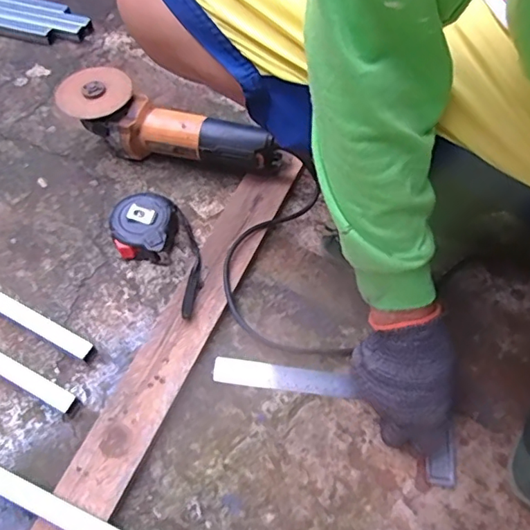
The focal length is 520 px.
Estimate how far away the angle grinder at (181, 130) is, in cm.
69.1
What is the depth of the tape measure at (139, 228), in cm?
64.9
